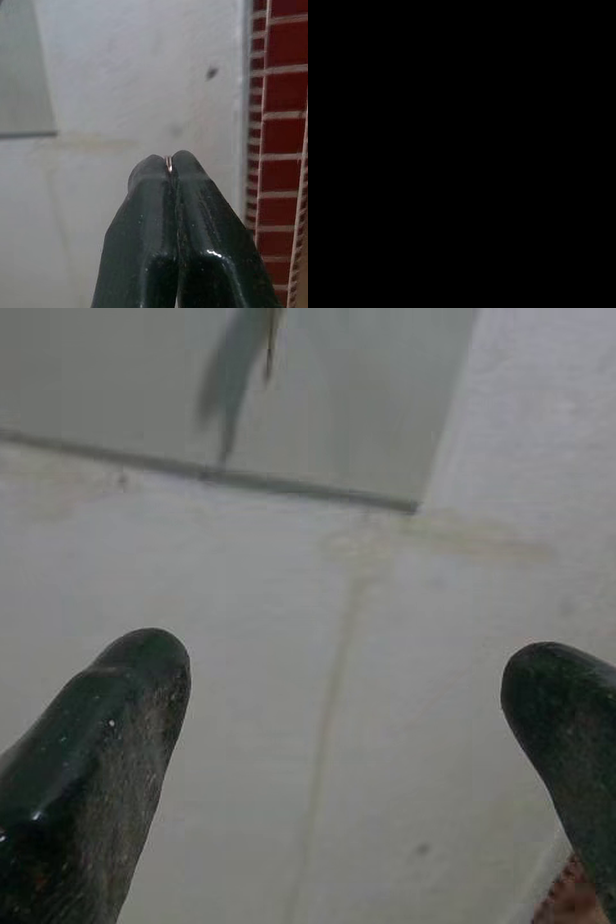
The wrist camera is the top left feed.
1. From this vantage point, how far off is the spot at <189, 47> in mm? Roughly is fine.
It's 336 millimeters away.
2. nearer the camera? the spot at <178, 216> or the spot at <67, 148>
The spot at <178, 216>, it seems.
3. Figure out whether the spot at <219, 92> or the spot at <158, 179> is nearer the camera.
Pretty sure it's the spot at <158, 179>.
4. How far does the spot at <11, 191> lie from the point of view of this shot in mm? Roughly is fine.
Somewhere near 457 millimeters.
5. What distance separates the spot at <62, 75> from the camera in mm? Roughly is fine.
It's about 371 millimeters away.
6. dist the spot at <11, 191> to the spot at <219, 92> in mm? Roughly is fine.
About 375 millimeters, straight-line.
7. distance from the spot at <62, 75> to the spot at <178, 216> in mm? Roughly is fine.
Approximately 355 millimeters.
